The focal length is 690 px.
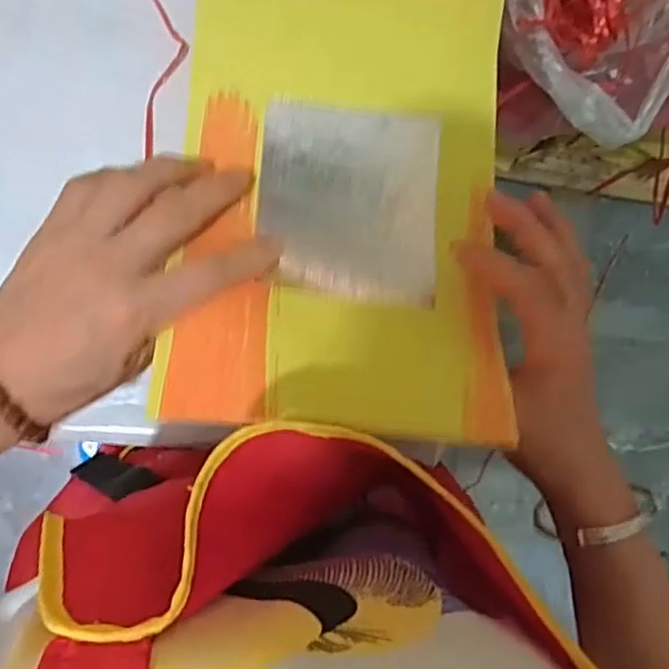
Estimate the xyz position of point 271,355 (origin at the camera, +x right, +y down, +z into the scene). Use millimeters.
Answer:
(-26, 8, 286)

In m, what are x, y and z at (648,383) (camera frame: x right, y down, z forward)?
(0.667, 0.104, 1.458)

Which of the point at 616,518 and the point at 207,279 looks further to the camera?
the point at 616,518

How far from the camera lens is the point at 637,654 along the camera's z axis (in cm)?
31.2

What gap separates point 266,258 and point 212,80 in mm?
100

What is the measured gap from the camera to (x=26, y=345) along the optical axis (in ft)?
0.91

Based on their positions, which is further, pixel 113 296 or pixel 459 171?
pixel 459 171

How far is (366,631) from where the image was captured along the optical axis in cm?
18.2

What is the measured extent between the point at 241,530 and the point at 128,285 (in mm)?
113

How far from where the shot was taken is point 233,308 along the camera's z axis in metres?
0.30

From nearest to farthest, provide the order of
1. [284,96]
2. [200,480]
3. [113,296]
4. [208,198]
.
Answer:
1. [200,480]
2. [113,296]
3. [208,198]
4. [284,96]

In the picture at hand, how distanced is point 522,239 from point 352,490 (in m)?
0.14

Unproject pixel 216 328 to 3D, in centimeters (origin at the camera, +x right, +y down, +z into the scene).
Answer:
(-5.0, -0.3, 29.2)

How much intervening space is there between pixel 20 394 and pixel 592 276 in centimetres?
133.8

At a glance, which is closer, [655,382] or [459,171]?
[459,171]

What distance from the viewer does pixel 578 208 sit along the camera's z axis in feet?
4.49

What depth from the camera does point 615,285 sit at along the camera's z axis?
1.43m

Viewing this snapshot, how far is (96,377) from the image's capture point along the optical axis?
285 mm

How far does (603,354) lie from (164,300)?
4.385 ft

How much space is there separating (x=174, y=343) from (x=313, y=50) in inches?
6.79

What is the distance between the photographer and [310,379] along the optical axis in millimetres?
286

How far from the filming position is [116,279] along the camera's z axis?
275 millimetres

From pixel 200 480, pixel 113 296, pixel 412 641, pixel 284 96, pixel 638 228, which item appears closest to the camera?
pixel 412 641
